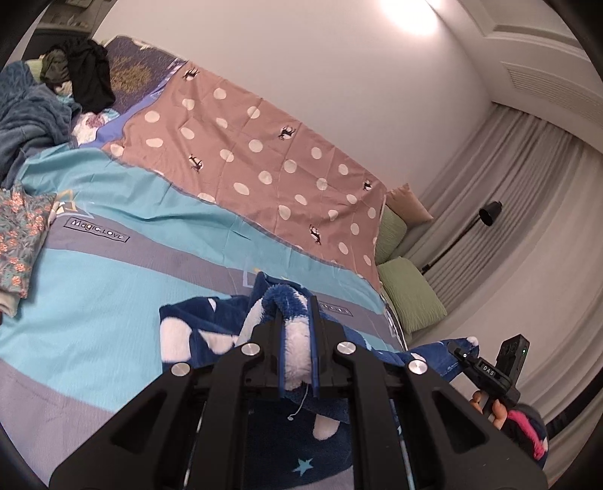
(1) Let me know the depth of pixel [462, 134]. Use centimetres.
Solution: 136.9 centimetres
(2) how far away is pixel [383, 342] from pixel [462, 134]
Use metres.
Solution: 1.740 metres
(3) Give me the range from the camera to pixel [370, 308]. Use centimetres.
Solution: 84.1 centimetres
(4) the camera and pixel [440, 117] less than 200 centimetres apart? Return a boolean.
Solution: True
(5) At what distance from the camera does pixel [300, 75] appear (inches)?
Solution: 38.5 inches
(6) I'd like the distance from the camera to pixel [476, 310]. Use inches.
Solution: 41.4 inches
